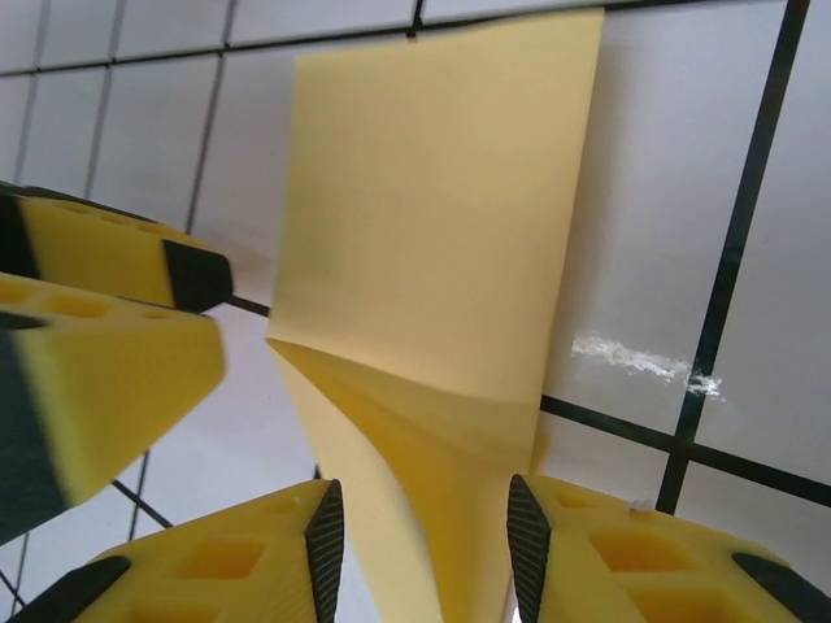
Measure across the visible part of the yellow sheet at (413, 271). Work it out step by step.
Actual size ≈ 15.8 cm
Edges: (365, 575), (450, 37)
Size in the image = √((450 - 365)² + (575 - 37)²) = 545 px
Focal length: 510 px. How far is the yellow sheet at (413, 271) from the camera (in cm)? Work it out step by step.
Distance = focal length · actual size / size in the image = 510 · 15.8 / 545 = 14.8 cm
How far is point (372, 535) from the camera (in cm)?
15.0
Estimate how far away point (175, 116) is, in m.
0.231
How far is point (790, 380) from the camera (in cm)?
10.2
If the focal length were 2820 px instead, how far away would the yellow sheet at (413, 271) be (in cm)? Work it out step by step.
Distance = focal length · actual size / size in the image = 2820 · 15.8 / 545 = 81.8 cm
